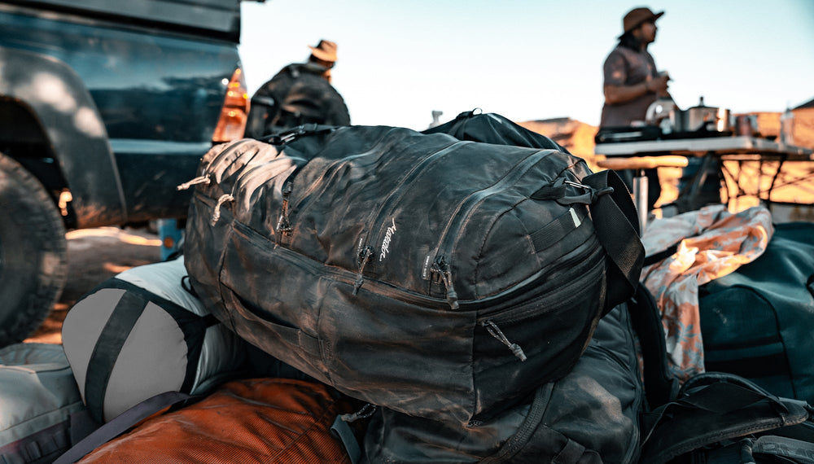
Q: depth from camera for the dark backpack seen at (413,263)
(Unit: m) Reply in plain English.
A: 0.88 metres or so.
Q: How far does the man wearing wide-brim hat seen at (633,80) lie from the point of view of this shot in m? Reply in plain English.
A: I'd estimate 3.11 metres.
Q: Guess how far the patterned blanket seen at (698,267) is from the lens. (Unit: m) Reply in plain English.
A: That's 1.38 metres.
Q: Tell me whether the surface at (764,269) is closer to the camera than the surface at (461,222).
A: nope
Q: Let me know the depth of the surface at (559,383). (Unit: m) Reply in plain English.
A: The surface at (559,383) sits about 0.95 metres away.
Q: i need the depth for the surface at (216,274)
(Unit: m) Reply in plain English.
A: 1.13 metres or so.
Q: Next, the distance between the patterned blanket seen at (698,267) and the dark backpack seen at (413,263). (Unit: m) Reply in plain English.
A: About 0.78 metres apart.
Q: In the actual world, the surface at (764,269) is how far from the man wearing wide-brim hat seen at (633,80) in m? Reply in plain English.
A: About 1.93 metres.
